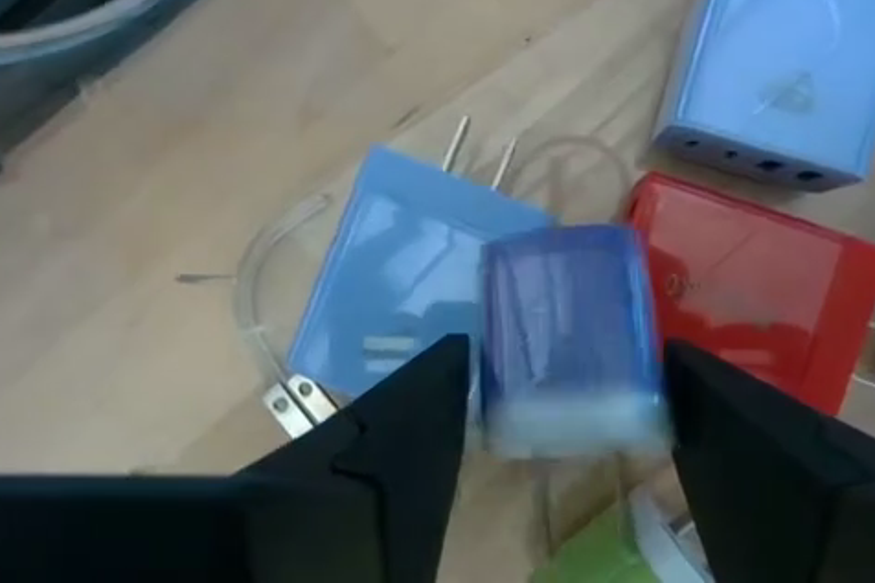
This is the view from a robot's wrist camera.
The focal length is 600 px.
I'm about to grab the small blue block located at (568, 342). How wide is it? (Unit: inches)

1.2 inches.

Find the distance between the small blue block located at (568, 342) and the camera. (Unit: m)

0.098 metres.

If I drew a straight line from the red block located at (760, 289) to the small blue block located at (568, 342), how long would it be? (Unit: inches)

2.2 inches.

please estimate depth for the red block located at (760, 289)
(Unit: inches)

5.1 inches.

